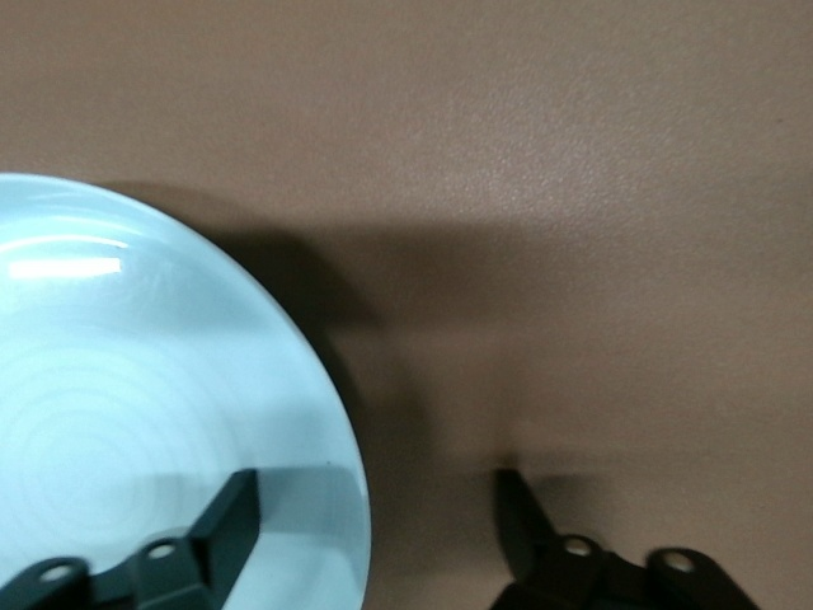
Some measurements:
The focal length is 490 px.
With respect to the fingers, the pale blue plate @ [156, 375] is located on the left.
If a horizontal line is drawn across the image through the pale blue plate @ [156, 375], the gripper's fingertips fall below it.
